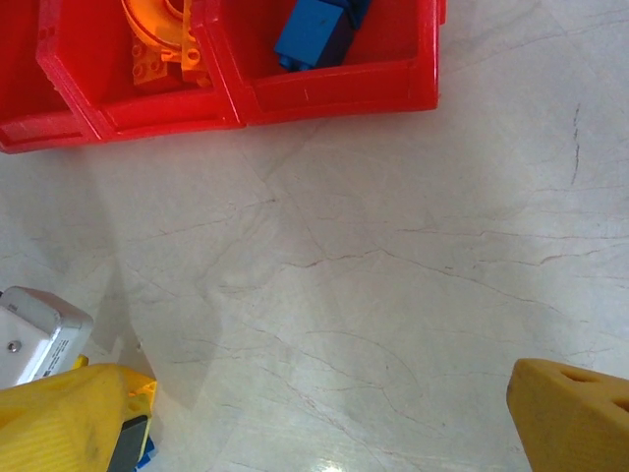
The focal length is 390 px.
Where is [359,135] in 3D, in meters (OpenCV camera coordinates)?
(0.033, -0.068, 0.257)

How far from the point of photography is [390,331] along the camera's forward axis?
0.24 meters

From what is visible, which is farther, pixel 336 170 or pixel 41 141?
pixel 41 141

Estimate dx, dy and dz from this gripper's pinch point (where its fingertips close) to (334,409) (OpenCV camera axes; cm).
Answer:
(1.4, 7.6, 15.5)

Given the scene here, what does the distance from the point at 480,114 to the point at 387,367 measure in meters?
0.16

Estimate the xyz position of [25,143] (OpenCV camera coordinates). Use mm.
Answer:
(-236, -78, 317)

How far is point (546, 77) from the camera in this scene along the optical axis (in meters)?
0.22

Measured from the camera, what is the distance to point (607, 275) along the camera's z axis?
0.669 ft

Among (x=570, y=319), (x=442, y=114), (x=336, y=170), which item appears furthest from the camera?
(x=336, y=170)

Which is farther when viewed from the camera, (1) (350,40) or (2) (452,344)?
(1) (350,40)

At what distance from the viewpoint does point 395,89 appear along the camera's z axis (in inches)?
8.40

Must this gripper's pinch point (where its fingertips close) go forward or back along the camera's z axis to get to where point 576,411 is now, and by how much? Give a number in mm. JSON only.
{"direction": "back", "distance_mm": 22}

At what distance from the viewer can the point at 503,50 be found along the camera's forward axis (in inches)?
9.05

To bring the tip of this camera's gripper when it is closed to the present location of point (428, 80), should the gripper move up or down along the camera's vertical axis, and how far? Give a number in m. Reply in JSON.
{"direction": "up", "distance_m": 0.118}

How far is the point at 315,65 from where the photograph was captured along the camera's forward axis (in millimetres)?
233

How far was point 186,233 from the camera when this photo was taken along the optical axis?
0.30 metres

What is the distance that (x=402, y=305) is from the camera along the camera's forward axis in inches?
9.39

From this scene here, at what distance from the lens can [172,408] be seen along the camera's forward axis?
29.0 cm

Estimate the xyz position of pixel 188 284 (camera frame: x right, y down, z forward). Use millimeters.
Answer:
(-92, 36, 293)

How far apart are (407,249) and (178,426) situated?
213 millimetres

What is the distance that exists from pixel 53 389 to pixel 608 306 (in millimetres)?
245

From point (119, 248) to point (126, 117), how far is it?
0.355 ft

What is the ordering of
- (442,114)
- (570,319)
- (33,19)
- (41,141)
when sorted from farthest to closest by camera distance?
(33,19)
(41,141)
(442,114)
(570,319)

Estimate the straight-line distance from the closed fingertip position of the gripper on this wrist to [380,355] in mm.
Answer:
159

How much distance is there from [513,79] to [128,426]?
30.7 centimetres

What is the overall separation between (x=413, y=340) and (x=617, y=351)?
0.341 feet

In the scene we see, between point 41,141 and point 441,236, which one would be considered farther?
point 41,141
